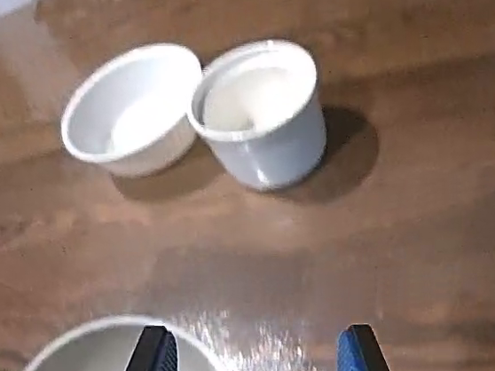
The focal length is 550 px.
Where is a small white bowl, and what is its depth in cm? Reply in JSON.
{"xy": [281, 130], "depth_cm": 30.9}
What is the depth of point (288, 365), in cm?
28.5
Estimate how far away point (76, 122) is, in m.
0.406
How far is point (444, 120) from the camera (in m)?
0.351
